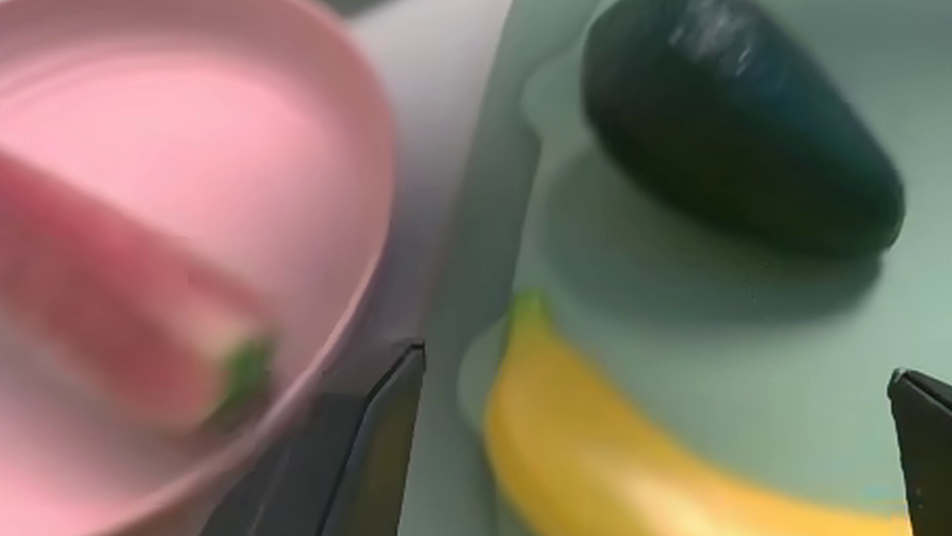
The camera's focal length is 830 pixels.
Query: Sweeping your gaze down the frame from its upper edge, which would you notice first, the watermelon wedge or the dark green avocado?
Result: the dark green avocado
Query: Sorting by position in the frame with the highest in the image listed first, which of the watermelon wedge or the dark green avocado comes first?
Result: the dark green avocado
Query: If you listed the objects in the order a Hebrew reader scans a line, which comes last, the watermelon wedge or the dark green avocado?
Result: the watermelon wedge
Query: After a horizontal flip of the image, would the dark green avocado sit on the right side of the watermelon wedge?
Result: no
